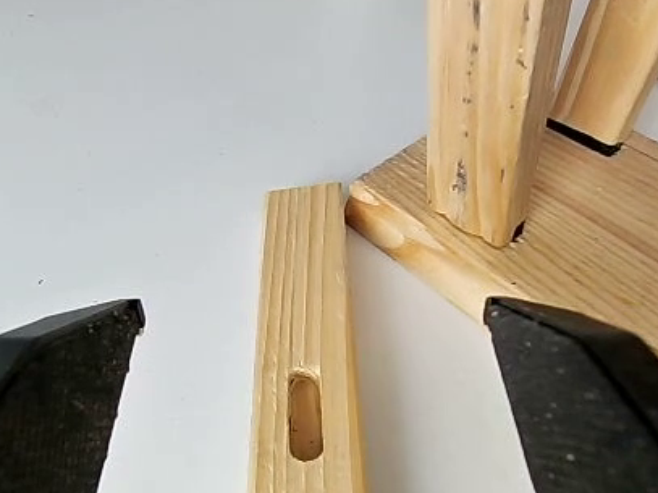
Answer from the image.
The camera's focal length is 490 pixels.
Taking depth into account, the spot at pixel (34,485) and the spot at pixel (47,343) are 2 cm apart.
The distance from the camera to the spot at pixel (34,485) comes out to 6 cm.
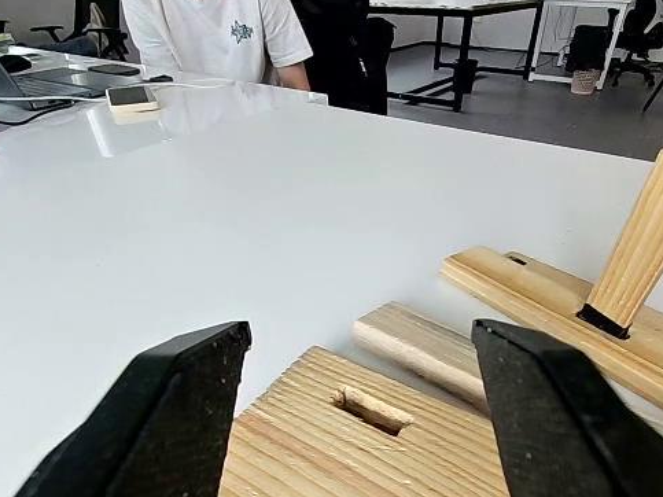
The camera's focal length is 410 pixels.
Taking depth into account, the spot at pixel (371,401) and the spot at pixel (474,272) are 14 cm apart.
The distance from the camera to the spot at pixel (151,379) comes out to 6 cm.
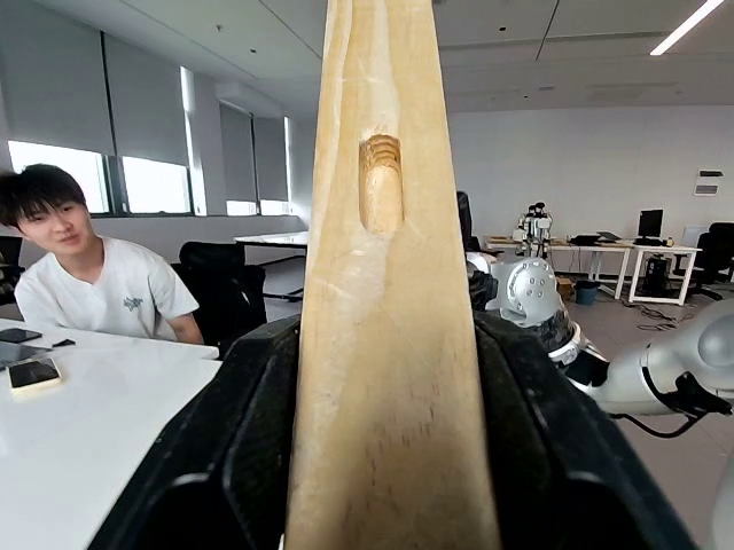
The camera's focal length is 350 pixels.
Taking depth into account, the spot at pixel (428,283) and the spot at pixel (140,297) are 110 cm apart.
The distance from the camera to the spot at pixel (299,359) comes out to 7 cm.
